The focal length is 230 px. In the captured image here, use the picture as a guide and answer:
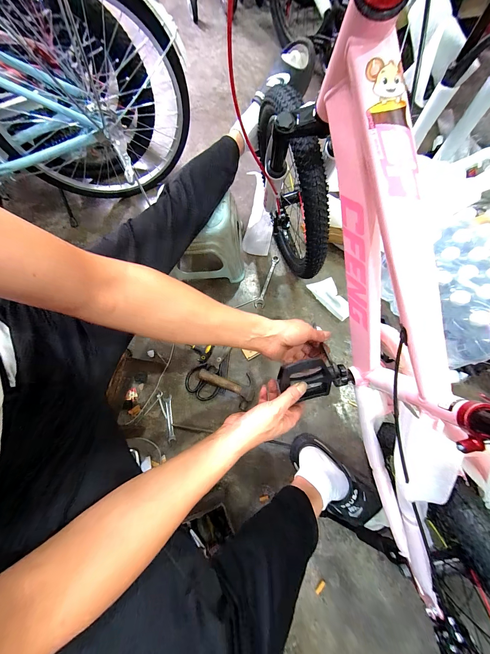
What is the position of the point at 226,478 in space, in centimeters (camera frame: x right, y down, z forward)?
(-5.2, 43.2, 66.1)

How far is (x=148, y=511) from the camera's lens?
0.262 meters

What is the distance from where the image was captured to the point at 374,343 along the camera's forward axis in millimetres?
423

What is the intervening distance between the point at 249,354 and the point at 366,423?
1.228ft

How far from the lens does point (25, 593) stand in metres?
0.201

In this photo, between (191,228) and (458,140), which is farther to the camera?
(458,140)

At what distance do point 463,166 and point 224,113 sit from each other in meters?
1.048

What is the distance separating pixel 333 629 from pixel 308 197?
0.983 m

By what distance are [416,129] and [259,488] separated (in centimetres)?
127.1

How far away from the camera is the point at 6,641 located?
0.176 metres

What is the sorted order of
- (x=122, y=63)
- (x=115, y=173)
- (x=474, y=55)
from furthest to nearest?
1. (x=115, y=173)
2. (x=122, y=63)
3. (x=474, y=55)

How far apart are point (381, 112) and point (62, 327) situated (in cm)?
49.8

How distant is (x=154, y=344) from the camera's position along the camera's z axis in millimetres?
765

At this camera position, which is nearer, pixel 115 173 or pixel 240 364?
pixel 240 364

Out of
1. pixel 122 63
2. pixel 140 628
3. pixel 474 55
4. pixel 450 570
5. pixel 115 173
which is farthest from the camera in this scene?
pixel 115 173

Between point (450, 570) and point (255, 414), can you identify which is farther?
point (450, 570)

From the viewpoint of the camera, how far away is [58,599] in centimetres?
20.4

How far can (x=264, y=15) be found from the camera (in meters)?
1.357

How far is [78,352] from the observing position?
37.5cm

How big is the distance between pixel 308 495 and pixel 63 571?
0.410 m

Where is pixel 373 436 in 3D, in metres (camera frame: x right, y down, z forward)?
(0.256, 0.218, 0.461)

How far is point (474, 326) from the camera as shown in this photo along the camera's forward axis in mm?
561

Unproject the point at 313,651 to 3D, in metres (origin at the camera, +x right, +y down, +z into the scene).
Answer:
(0.159, 0.749, 0.536)
